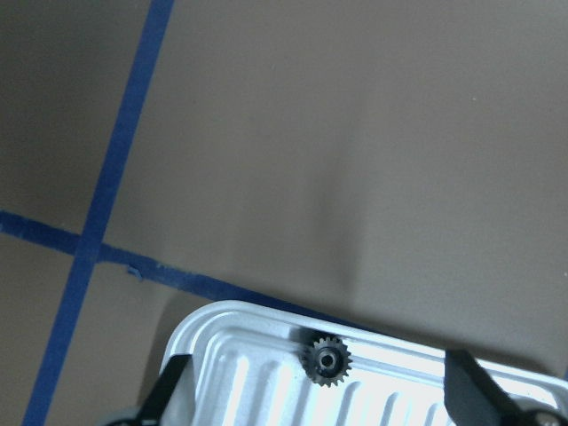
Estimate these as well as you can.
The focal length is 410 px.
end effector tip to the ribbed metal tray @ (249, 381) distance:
0.047 m
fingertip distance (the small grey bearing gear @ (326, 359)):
0.030 m
